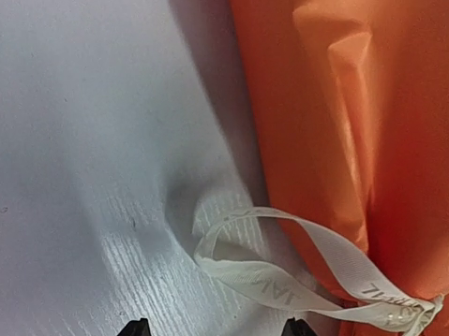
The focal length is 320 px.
(1) Which direction, left or right, do you sweep the ribbon @ (x=304, y=295) to get it farther from the gripper, as the camera sees it?
A: left
B: right
Solution: B: right
(2) If the gripper needs to reach the ribbon @ (x=304, y=295), does it go left or right from the camera's viewpoint?
A: right
B: left
Solution: A: right
